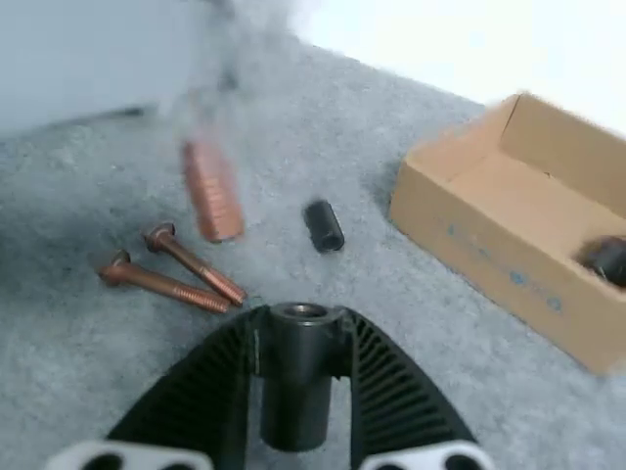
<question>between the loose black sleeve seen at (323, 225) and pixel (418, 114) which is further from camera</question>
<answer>Pixel (418, 114) is farther.</answer>
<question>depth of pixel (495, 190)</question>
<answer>I'd estimate 0.333 m.</answer>
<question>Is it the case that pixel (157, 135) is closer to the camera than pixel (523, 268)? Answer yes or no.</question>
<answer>No</answer>
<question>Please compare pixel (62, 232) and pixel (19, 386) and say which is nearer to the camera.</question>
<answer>That would be pixel (19, 386).</answer>
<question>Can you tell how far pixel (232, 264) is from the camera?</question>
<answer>About 0.259 m from the camera.</answer>
